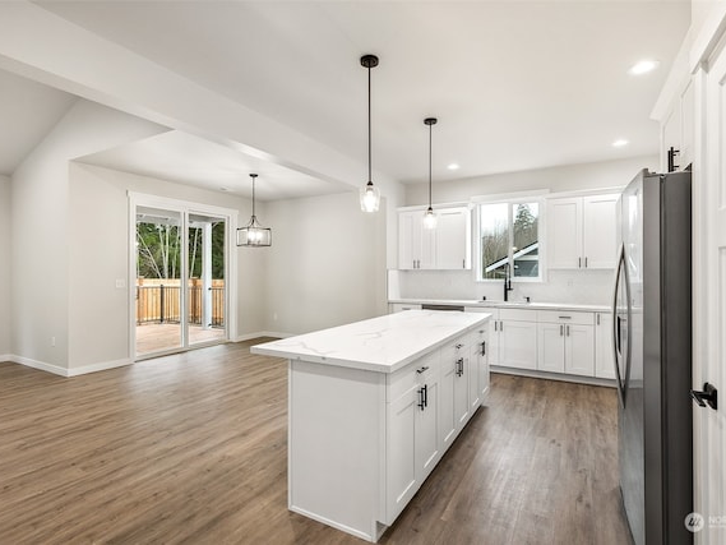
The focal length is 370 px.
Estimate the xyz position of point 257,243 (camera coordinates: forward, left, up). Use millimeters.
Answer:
(5758, 1612, 449)

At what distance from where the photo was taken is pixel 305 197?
7203 millimetres

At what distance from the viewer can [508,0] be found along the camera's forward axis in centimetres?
206

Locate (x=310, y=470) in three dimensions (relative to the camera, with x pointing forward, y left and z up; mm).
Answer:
(2034, 281, -1071)

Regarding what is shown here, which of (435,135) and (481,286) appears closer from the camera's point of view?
(435,135)

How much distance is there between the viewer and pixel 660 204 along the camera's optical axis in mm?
1485

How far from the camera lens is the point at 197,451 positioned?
9.26ft

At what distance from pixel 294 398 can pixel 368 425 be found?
48 centimetres

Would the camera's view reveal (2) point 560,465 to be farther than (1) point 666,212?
Yes

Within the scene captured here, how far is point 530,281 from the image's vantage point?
522 cm

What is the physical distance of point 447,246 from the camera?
5.66 meters

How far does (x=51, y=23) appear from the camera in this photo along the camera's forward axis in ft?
7.40

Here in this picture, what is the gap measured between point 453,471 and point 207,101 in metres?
3.35

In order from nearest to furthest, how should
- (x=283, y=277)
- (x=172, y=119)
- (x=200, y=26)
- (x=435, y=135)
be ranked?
(x=200, y=26) → (x=172, y=119) → (x=435, y=135) → (x=283, y=277)

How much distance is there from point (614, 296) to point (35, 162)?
700 cm

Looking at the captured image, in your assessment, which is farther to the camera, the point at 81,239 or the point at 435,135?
the point at 81,239

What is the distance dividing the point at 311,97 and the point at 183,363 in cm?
423

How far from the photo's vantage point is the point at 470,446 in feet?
9.30

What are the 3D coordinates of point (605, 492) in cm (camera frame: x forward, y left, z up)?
(223, -147, -133)

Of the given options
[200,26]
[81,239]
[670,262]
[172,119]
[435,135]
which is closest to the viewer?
[670,262]

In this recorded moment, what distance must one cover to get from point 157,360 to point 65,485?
3.51 meters

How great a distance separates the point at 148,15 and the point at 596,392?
518cm

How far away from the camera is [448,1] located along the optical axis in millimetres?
2079
